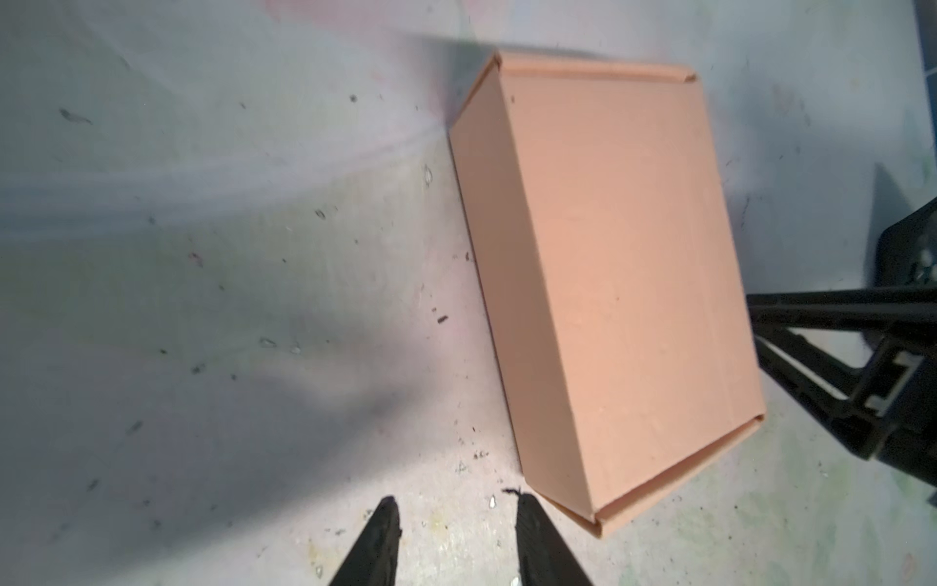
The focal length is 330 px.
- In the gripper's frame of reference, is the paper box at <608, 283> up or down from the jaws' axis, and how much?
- It's 45 mm up.
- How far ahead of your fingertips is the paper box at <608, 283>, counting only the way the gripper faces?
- Approximately 50 mm.
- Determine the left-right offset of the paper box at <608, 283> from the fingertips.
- Around 57 mm to the right.
